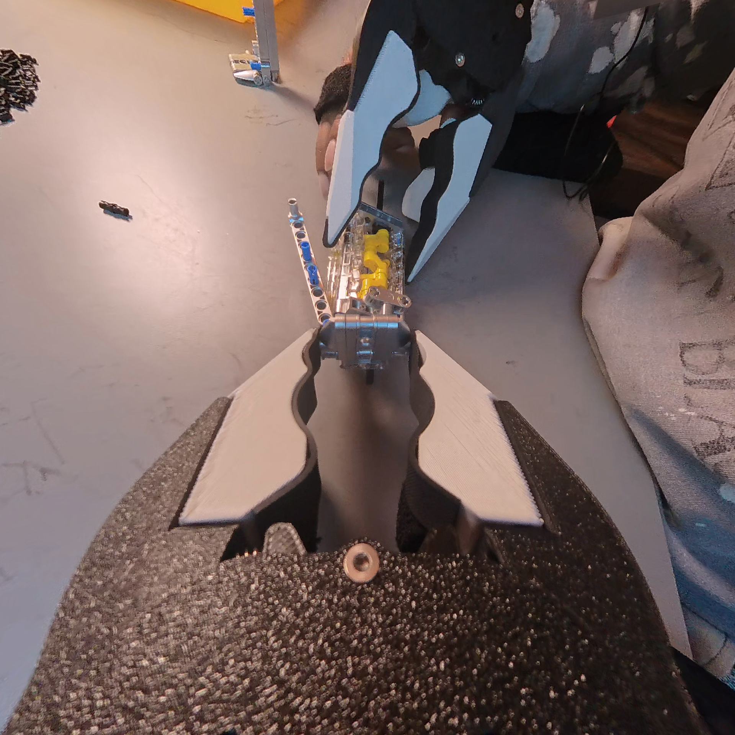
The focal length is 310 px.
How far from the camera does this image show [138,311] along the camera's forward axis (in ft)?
0.568

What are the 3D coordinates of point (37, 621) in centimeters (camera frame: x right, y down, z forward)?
(-12.5, 9.6, 11.6)

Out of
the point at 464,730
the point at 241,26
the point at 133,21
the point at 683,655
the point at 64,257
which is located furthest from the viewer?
the point at 241,26

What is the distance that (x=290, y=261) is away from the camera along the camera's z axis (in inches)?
8.11

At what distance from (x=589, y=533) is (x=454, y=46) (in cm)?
22.1

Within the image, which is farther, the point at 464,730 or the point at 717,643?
the point at 717,643

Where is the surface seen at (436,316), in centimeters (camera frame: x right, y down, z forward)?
(4.7, -3.4, 20.9)

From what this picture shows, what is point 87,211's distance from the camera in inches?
7.60

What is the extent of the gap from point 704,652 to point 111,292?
1.376ft

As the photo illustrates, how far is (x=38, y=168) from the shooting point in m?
0.199

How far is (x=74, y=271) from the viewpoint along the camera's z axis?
0.577 feet

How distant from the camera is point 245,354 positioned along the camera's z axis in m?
0.174

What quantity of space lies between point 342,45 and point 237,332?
14.41 inches

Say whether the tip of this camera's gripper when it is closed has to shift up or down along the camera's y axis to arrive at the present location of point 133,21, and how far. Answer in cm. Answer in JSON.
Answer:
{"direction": "up", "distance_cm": 30.3}

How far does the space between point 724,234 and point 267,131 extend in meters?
0.315

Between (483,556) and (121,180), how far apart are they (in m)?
0.290

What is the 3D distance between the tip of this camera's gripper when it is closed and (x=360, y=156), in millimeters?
99

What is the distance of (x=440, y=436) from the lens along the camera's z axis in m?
0.082

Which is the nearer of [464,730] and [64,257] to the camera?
[464,730]

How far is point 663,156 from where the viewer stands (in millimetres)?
1937

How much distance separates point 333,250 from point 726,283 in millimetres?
217

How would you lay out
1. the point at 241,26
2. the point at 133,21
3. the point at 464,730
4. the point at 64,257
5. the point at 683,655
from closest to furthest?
the point at 464,730 < the point at 683,655 < the point at 64,257 < the point at 133,21 < the point at 241,26

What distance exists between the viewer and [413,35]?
0.506ft

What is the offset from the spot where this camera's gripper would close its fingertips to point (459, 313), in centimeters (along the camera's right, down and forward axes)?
(6.4, -2.3, 6.1)

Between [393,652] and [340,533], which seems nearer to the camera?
[393,652]

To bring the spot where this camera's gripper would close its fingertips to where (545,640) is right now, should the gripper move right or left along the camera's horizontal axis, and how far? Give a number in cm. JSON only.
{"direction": "right", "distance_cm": 2.5}

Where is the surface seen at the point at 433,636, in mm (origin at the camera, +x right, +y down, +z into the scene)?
(9, 38, 44)
